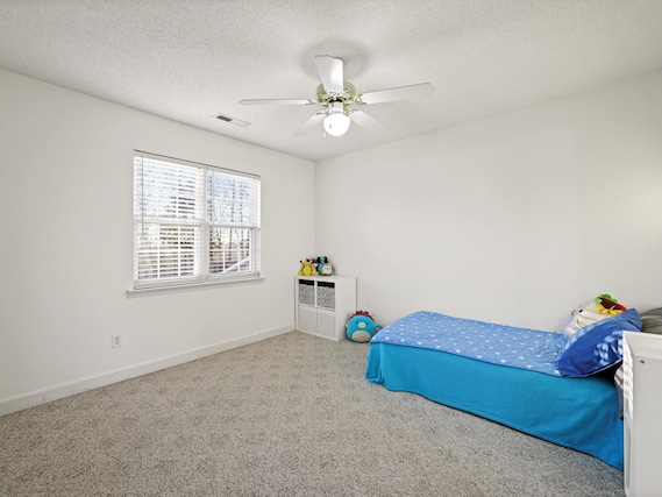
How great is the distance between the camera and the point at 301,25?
1.86 meters

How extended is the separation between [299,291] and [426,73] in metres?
3.10

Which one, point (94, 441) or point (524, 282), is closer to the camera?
point (94, 441)

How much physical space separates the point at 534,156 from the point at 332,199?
2.54m

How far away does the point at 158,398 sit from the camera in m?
2.52

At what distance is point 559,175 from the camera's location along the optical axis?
289 centimetres

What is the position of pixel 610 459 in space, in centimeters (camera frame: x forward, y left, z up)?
(176, -155, -117)

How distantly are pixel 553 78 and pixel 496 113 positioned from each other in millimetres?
681

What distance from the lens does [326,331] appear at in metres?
4.12

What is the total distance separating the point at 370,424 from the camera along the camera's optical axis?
7.12ft

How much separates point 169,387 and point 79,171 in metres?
2.01

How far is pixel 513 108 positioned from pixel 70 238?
4214 millimetres

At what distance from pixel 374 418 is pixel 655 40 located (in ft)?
10.4

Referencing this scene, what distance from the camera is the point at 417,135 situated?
3.79 meters

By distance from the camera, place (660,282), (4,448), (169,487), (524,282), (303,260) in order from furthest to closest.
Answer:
1. (303,260)
2. (524,282)
3. (660,282)
4. (4,448)
5. (169,487)

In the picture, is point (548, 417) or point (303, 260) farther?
point (303, 260)

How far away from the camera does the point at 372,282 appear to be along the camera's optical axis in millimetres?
4237

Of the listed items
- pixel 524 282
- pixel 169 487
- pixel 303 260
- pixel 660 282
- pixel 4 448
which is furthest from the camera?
pixel 303 260

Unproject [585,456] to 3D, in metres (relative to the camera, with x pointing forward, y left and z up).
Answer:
(1.84, -1.48, -1.21)

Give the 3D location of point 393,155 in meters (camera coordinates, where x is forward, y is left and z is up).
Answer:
(4.00, -0.80, 1.19)

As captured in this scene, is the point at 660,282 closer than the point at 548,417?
No

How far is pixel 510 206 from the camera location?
3.15 metres

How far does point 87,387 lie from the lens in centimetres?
264
